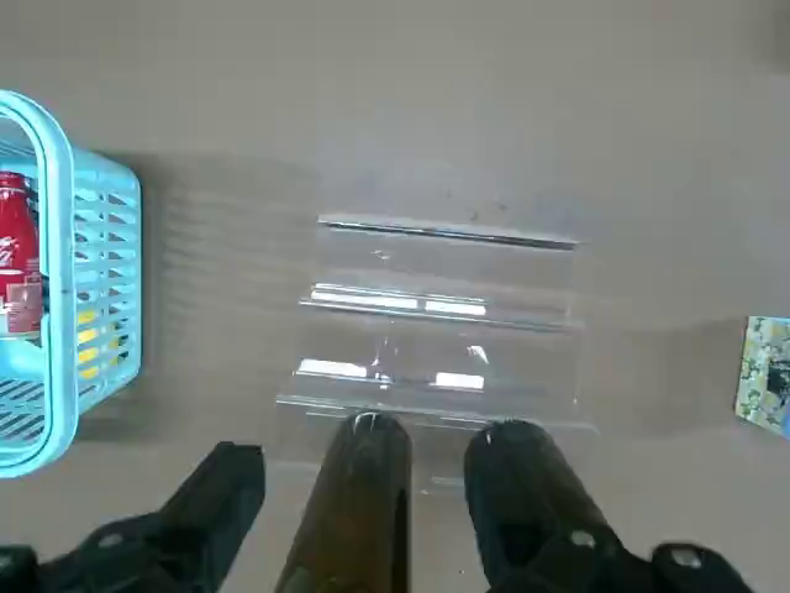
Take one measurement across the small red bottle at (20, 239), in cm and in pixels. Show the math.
Actual size ≈ 18.2 cm
Opposite edges: (20, 176), (20, 337)
Size in the image = 337 - 176 = 161 px
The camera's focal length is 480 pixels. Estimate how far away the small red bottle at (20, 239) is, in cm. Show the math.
Distance from the camera = focal length × actual size / size in the image = 480 × 18.2 / 161 = 54.3 cm
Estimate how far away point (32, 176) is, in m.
0.548
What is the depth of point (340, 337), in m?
0.565
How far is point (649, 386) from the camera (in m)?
0.562
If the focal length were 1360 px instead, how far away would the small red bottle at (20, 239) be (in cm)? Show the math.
Distance from the camera = focal length × actual size / size in the image = 1360 × 18.2 / 161 = 153.7 cm
